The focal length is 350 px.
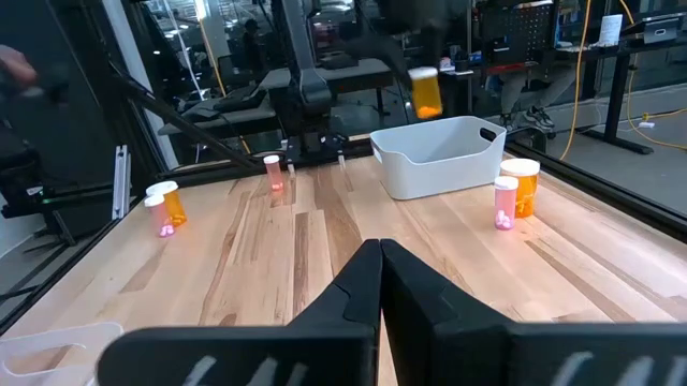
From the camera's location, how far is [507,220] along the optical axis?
16.61 inches

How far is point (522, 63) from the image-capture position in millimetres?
2234

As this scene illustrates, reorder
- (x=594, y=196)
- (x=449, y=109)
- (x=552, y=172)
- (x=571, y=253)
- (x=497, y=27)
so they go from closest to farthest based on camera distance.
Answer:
1. (x=571, y=253)
2. (x=594, y=196)
3. (x=552, y=172)
4. (x=497, y=27)
5. (x=449, y=109)

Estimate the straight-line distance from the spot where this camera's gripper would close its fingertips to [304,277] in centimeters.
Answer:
29.9

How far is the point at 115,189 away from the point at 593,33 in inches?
109.77

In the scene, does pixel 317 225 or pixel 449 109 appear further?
pixel 449 109

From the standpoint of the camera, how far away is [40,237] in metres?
2.635

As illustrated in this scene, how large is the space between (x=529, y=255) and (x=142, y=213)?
0.627 m

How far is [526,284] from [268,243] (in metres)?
0.312

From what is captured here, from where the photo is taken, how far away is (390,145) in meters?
0.598

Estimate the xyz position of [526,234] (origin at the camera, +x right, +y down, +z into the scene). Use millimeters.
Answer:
(210, 48, 412)

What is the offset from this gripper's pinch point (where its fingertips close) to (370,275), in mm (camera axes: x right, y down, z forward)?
(-6, 0, -31)

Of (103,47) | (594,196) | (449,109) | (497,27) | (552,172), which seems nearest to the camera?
(594,196)

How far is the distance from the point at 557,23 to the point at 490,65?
18.00 inches

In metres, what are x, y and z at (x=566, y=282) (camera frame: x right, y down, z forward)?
(0.206, 0.085, 0.329)

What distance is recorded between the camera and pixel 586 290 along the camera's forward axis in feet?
1.040

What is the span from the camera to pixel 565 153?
9.249 feet

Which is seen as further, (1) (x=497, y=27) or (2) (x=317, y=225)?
(1) (x=497, y=27)

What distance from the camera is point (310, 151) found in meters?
0.748

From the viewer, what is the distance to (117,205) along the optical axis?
638 millimetres

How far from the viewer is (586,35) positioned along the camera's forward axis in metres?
2.259

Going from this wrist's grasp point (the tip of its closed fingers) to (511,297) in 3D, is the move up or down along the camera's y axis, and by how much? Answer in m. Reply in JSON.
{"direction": "down", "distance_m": 0.078}

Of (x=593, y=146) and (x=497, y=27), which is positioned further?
(x=593, y=146)

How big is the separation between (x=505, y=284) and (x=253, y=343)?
13.87 inches

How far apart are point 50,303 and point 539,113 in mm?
3683

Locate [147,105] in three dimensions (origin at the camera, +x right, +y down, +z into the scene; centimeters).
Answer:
(-38.4, -16.7, 65.4)

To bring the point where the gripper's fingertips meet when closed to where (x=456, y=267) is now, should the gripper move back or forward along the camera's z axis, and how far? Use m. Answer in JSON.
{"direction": "forward", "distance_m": 0.264}
